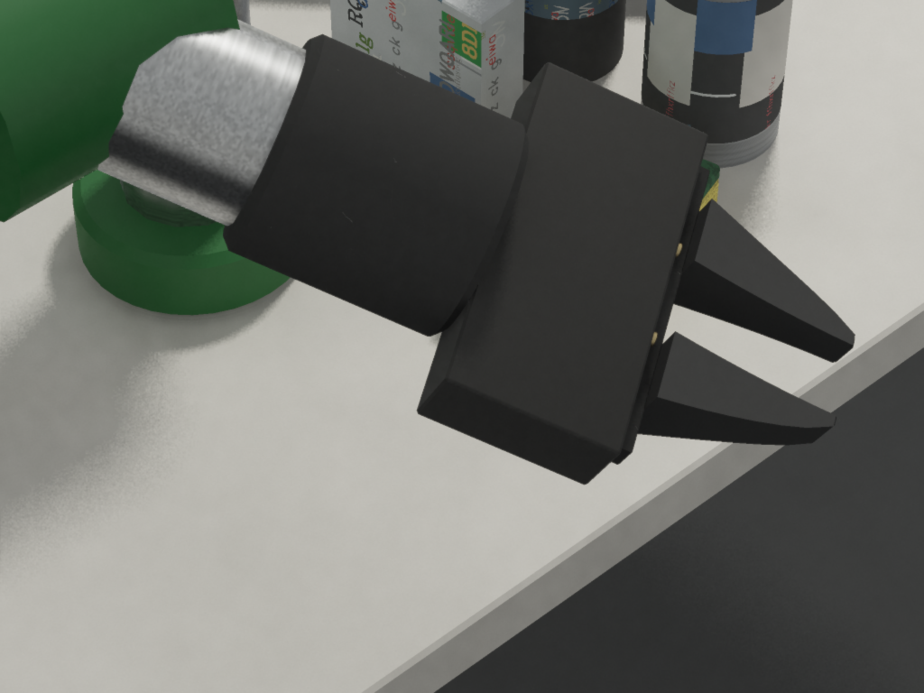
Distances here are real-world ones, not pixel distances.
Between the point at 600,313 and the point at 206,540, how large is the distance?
28.6 centimetres

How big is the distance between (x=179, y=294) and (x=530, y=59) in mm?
214

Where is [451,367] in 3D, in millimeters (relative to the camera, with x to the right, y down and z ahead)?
(-3, 6, 841)

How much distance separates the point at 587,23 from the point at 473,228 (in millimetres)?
435

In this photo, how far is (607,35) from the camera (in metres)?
1.27

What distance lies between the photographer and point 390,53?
1.26m

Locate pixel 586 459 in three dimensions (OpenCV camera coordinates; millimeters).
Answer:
(38, 35, 858)

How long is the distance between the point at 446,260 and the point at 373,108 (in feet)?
0.17

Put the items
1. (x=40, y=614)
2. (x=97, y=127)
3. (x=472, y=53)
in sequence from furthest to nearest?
(x=472, y=53) > (x=40, y=614) > (x=97, y=127)

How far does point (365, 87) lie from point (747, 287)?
0.468 ft

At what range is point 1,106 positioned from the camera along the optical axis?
2.638ft

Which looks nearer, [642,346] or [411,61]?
[642,346]

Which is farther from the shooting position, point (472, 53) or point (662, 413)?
point (472, 53)

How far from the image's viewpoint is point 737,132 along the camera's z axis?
4.045ft

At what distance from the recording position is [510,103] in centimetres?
125.6

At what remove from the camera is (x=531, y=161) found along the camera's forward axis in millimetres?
880

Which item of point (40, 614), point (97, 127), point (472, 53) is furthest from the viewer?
point (472, 53)

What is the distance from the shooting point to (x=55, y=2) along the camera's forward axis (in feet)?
2.68

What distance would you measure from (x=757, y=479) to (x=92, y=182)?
90.1cm

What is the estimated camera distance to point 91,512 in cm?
110.8

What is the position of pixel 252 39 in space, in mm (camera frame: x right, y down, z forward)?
(-64, -93, 848)

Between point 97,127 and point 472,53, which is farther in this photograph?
point 472,53

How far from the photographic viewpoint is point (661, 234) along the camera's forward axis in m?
0.89
